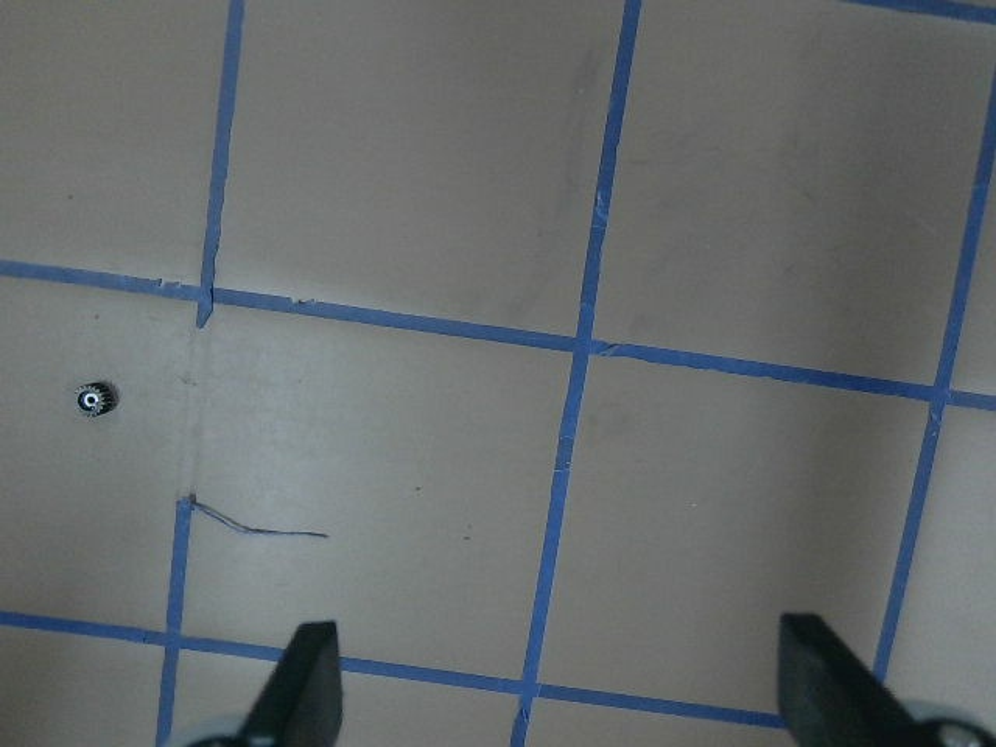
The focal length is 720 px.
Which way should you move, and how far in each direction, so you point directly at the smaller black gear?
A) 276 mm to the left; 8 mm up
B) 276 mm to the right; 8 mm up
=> A) 276 mm to the left; 8 mm up
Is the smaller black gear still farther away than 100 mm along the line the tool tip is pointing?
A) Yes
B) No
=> A) Yes
